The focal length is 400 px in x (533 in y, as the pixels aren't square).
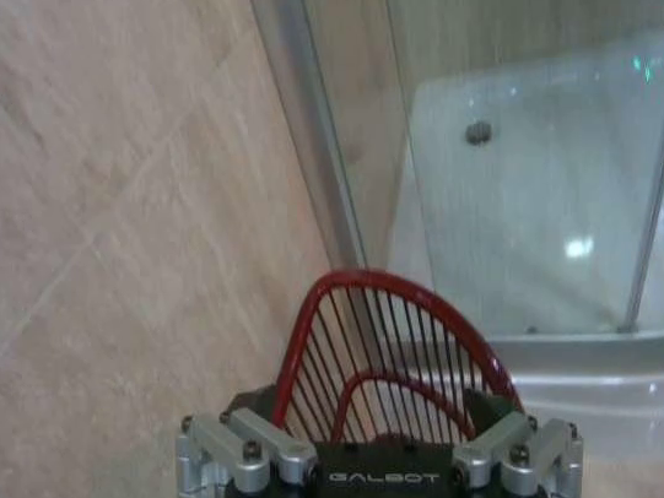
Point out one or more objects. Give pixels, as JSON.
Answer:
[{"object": "red bars", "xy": [386, 358]}]

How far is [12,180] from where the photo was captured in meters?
0.203

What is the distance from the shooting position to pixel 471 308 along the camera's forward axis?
1.854 ft

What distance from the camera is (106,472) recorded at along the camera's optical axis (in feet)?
0.789

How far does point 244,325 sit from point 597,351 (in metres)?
0.485

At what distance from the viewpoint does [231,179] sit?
0.363 meters

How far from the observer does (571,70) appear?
38.7 centimetres

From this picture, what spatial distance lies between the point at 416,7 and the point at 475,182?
165mm

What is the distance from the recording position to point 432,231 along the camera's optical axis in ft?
1.697

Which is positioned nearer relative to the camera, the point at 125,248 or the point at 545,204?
the point at 125,248

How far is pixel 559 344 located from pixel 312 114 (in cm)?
41.9

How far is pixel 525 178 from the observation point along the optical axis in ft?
1.488

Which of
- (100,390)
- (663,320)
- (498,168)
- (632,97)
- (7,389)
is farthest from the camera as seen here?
(663,320)

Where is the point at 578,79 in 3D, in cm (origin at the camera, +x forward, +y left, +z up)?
(38.9, -24.5, 12.7)

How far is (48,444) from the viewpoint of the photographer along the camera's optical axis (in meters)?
0.212

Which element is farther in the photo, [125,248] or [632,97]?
[632,97]

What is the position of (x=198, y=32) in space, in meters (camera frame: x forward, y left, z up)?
(0.331, 0.107, 0.130)

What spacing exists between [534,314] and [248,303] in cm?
39.6
